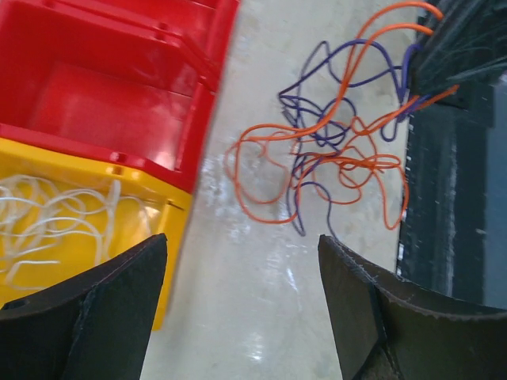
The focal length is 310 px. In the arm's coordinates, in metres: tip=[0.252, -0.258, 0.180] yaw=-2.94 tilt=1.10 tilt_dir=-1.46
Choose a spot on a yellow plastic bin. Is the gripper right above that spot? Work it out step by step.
Yellow plastic bin: at (162, 207)
Going straight down, the gripper lands at: (217, 257)
Offset right in the picture ≈ -0.052 m
Offset up in the picture ≈ 0.039 m
Picture right, in the arm's axes = (cos(yaw), sin(yaw)) = (cos(-2.94), sin(-2.94)) = (-0.980, -0.200)
Picture up, in the arm's axes = (-sin(yaw), cos(yaw)) = (0.200, -0.980)
Move = offset right * picture right + offset up * picture up = -0.052 * (-0.980, -0.200) + 0.039 * (0.200, -0.980) = (0.059, -0.028) m
Target = tip + move = (0.252, -0.258) + (0.059, -0.028) = (0.311, -0.286) m
Distance to move = sqrt(0.059^2 + (-0.028)^2) = 0.065 m
Lined up (within 0.02 m)? 0.065 >= 0.02, so no
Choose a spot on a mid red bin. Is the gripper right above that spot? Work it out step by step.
Mid red bin: at (103, 86)
Going straight down, the gripper lands at: (217, 257)
Offset right in the picture ≈ -0.125 m
Offset up in the picture ≈ 0.171 m
Picture right, in the arm's axes = (cos(yaw), sin(yaw)) = (cos(-2.94), sin(-2.94)) = (-0.980, -0.200)
Picture up, in the arm's axes = (-sin(yaw), cos(yaw)) = (0.200, -0.980)
Move = offset right * picture right + offset up * picture up = -0.125 * (-0.980, -0.200) + 0.171 * (0.200, -0.980) = (0.157, -0.143) m
Target = tip + move = (0.252, -0.258) + (0.157, -0.143) = (0.409, -0.401) m
Distance to move = sqrt(0.157^2 + (-0.143)^2) = 0.212 m
Lined up (within 0.02 m)? 0.212 >= 0.02, so no
